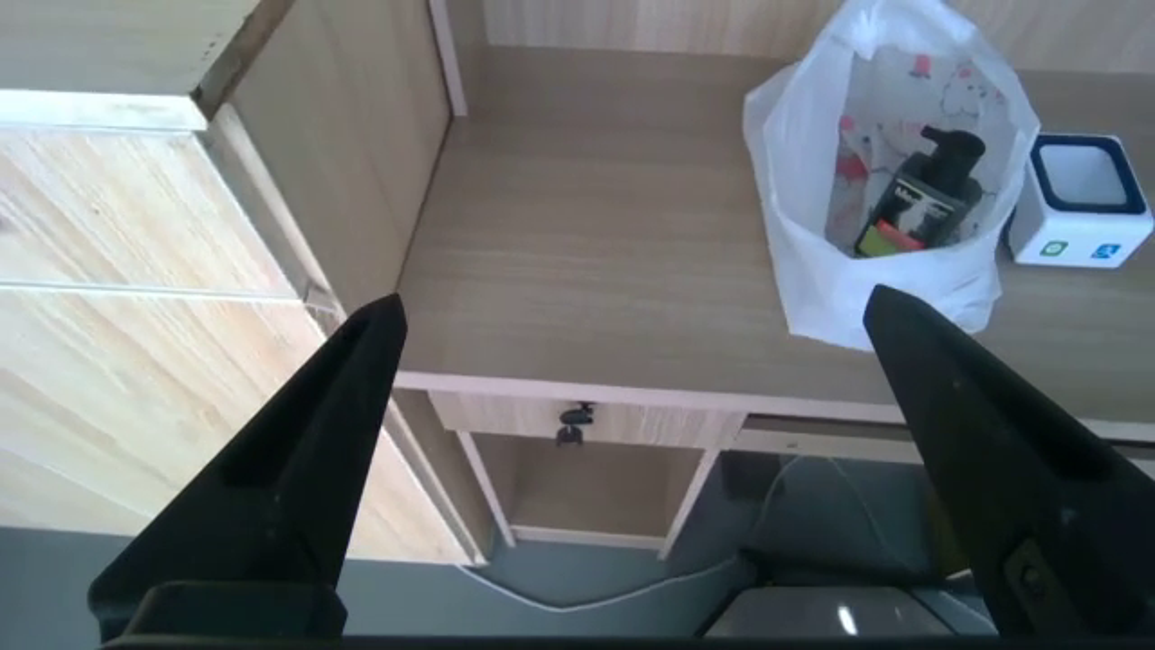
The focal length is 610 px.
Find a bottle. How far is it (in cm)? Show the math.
Pixel: (932, 195)
Opposite edges: (892, 180), (959, 221)
Span in the image = √((959 − 892)² + (221 − 180)²) = 79 px
Physical span ≈ 5.7 cm
Distance = focal length × physical span / span in the image = 610 × 5.7 / 79 = 44.0 cm
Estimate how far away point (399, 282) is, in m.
0.52
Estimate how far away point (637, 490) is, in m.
1.01
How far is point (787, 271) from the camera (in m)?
0.48
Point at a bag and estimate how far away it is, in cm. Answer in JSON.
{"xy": [899, 71], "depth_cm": 59.3}
